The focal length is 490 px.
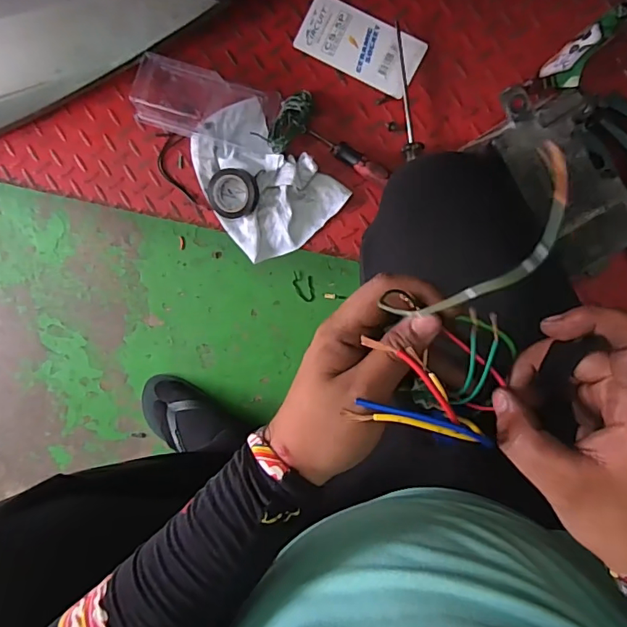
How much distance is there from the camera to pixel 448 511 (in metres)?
0.329

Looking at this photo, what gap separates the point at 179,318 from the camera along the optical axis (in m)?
0.797

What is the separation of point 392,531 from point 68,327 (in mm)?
709

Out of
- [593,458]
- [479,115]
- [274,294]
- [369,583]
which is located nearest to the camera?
[593,458]

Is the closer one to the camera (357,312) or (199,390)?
(357,312)

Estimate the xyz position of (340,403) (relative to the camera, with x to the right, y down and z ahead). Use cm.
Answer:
(1.5, 5.0, 26.7)

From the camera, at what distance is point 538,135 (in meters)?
0.457

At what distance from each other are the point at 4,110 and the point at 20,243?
26.6 cm

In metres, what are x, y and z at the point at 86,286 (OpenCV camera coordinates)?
(-0.381, -0.045, 0.814)

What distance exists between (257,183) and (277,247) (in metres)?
0.081

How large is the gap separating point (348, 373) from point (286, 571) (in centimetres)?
14.9

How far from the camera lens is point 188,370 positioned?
2.610 ft

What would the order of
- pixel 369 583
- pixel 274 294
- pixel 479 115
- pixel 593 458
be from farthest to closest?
pixel 274 294
pixel 479 115
pixel 369 583
pixel 593 458

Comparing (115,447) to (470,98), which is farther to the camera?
(115,447)

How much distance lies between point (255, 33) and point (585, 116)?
39.6 centimetres

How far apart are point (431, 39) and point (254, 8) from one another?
8.51 inches

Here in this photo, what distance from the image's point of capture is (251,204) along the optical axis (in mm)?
588

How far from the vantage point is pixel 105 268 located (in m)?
0.805

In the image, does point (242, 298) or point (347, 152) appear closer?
point (347, 152)

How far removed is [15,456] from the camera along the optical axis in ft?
2.818

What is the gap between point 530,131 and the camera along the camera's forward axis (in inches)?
17.99

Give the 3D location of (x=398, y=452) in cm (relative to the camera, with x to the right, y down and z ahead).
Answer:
(6.8, 11.1, 38.9)

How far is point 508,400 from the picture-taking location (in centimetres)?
27.0
